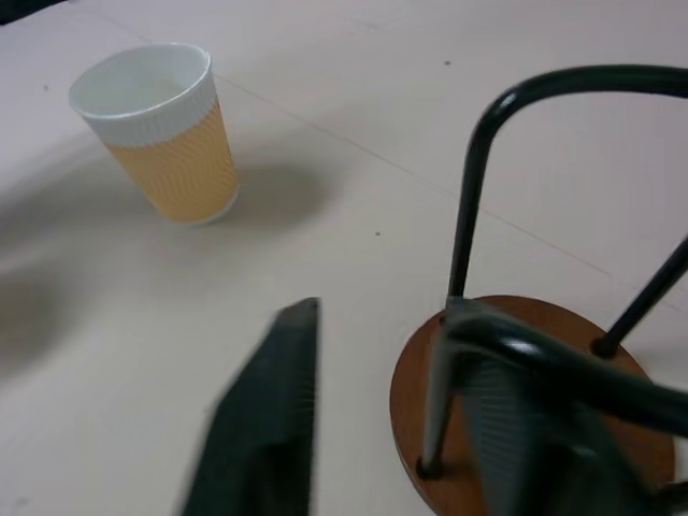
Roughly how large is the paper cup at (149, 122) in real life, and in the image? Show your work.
Real span ≈ 9.8 cm
Edges: (133, 49), (171, 219)
Apparent span = √((171 - 133)² + (219 - 49)²) = 174 px
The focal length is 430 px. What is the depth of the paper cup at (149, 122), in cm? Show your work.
Depth = focal length × real span / apparent span = 430 × 9.8 / 174 = 24.2 cm
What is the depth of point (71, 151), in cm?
33.0
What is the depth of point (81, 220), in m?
0.282
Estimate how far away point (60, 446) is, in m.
0.187
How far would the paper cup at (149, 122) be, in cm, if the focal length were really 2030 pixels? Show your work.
Depth = focal length × real span / apparent span = 2030 × 9.8 / 174 = 114.3 cm
